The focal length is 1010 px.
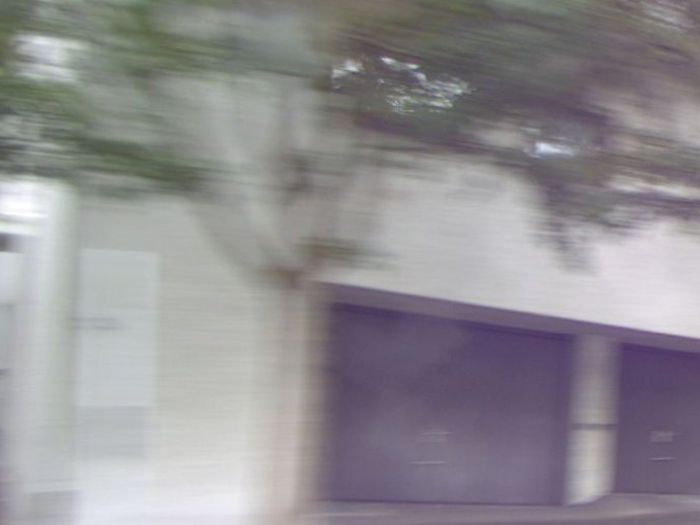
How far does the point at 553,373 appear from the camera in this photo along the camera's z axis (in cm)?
1434

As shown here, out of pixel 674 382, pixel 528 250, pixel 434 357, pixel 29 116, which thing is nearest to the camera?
pixel 29 116

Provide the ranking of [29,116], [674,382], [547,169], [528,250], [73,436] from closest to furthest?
[29,116] < [547,169] < [73,436] < [528,250] < [674,382]

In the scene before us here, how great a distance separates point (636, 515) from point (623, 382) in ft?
10.5

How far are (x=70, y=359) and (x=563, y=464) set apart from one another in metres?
6.92

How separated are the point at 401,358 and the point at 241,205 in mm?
3281

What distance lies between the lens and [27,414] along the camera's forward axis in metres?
10.7

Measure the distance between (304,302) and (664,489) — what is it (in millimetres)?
8354

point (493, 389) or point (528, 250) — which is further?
point (493, 389)

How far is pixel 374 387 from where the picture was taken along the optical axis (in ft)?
43.7

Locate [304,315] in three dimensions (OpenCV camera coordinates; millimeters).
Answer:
(-319, 394, 7946)

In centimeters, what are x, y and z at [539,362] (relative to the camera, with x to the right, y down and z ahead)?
(268, 134, 1430)

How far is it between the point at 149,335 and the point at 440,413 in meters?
4.36

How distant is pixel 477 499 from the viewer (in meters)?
12.8

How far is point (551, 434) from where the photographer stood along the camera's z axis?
14253 mm

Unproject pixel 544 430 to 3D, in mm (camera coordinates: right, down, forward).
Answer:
(2746, 2288, 14213)

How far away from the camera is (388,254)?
39.0ft

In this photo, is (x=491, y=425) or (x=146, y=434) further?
(x=491, y=425)

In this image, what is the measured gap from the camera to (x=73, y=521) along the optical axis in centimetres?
1041

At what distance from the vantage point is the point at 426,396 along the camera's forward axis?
13589mm

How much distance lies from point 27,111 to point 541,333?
340 inches

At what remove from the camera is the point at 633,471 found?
14.7m

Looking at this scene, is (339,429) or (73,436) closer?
(73,436)
